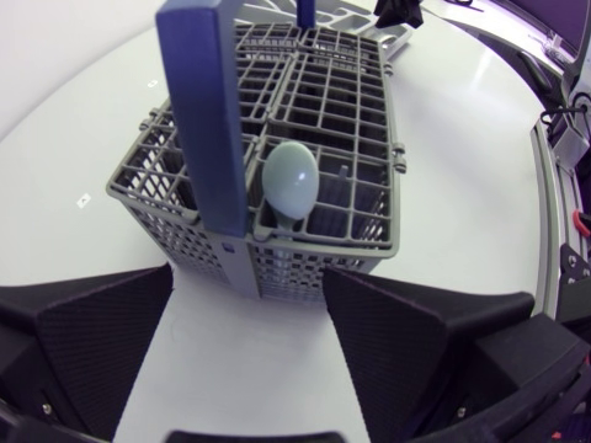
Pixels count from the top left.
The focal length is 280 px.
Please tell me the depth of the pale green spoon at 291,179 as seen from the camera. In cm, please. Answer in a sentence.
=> From the lens, the pale green spoon at 291,179 is about 10.4 cm away.
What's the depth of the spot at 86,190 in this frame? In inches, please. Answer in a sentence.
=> The range from the camera to the spot at 86,190 is 10.3 in.
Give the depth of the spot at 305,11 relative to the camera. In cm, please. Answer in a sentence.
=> The spot at 305,11 appears at a camera distance of 19.1 cm.
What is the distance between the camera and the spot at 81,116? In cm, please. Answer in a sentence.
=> The spot at 81,116 appears at a camera distance of 33.1 cm.
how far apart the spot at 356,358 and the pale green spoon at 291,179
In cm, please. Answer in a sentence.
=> The distance of the spot at 356,358 from the pale green spoon at 291,179 is about 6.8 cm.
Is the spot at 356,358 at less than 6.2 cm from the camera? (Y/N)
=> N
